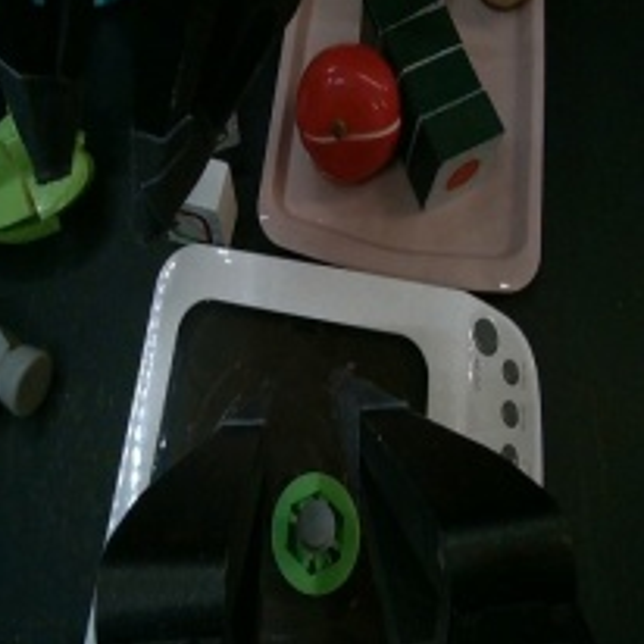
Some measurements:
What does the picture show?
A black gripper is over a white-framed device on a dark surface, next to a pink tray holding a few objects.

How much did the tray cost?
I can't tell the tray's price from the photo.

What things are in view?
A pink tray with a round red object and dark green blocks, a white device with grey round buttons, a bright green object, some small white objects and black gripper fingers are in view.

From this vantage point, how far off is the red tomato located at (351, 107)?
24.1cm, roughly.

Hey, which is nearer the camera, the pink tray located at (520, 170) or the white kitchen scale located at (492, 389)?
The white kitchen scale is in front.

